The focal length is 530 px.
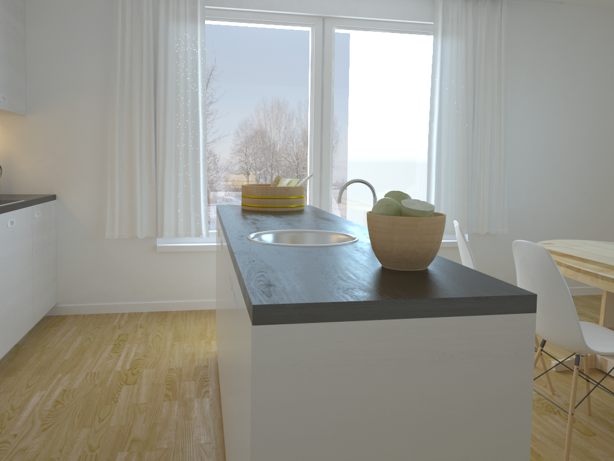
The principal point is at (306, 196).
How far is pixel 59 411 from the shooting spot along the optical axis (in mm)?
2577

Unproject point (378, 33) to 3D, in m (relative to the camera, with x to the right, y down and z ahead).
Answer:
(0.63, -1.43, 4.64)

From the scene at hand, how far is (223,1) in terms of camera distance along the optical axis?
14.0 feet

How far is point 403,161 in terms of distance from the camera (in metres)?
4.76

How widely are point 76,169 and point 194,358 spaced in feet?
6.03

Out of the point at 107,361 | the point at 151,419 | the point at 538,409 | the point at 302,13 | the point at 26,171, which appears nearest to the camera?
the point at 151,419

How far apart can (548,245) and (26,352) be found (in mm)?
3374

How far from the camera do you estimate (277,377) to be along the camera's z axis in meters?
1.02

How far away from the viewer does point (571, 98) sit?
16.2 ft

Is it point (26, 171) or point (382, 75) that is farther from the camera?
point (382, 75)

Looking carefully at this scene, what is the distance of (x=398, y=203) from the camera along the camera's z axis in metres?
1.37

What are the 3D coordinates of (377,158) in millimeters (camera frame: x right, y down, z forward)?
(625, -339, 4709)

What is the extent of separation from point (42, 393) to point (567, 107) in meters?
4.76

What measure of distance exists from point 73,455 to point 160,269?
7.16 feet

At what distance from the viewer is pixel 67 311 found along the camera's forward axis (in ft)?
13.7

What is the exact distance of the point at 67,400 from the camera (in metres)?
2.69

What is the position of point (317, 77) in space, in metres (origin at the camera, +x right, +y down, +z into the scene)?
(0.09, -1.02, 4.52)

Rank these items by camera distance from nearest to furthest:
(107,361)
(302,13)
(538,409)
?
(538,409), (107,361), (302,13)

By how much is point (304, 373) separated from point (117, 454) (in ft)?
5.22

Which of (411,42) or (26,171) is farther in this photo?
(411,42)

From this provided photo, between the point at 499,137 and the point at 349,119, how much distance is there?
4.51 ft

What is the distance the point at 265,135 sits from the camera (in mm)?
4503
